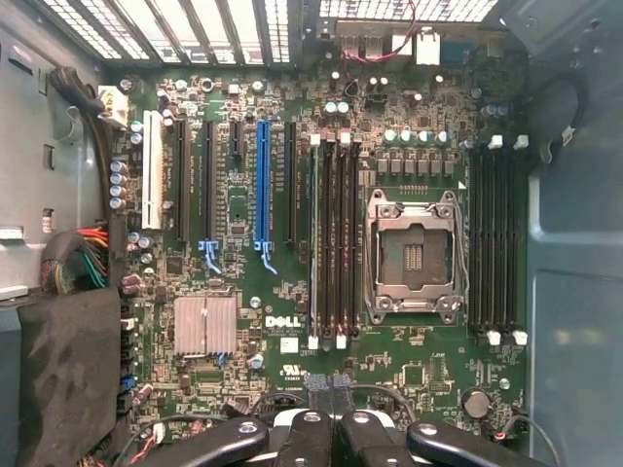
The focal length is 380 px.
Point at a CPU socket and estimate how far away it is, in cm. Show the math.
Pixel: (412, 267)
Endpoints: (414, 202), (414, 312)
Span in the image = 312 − 202 = 110 px
Physical span ≈ 8.4 cm
Depth = focal length × physical span / span in the image = 380 × 8.4 / 110 = 29.0 cm
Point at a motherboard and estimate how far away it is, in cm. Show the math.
Pixel: (297, 206)
Endpoints: (127, 246), (473, 244)
Span in the image = √((473 − 127)² + (246 − 244)²) = 346 px
Physical span ≈ 26.3 cm
Depth = focal length × physical span / span in the image = 380 × 26.3 / 346 = 28.9 cm
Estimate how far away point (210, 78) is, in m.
0.294
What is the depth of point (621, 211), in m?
0.218
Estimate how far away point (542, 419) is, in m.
0.282
